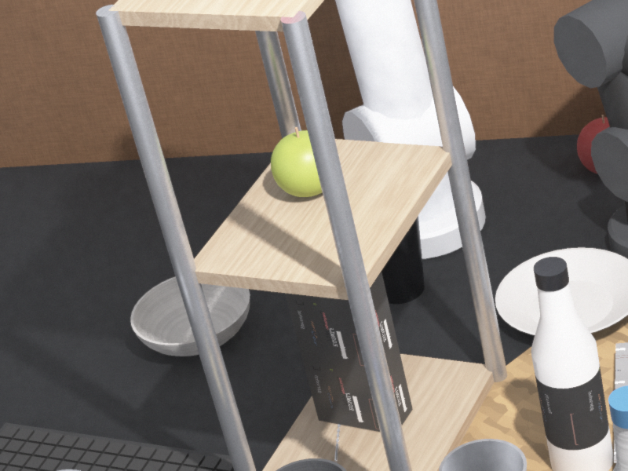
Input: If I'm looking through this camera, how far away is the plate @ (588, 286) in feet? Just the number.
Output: 6.6
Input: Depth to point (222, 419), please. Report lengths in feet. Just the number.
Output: 5.8
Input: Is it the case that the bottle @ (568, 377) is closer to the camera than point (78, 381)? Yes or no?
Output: Yes.
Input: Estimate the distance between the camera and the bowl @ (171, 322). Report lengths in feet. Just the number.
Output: 6.9
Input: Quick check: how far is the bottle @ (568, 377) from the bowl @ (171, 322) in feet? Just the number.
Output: 1.9
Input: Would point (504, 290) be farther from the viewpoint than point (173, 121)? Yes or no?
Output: No.
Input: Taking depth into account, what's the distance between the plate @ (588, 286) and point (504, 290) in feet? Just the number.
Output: 0.3
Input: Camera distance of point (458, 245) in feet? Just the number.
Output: 6.9
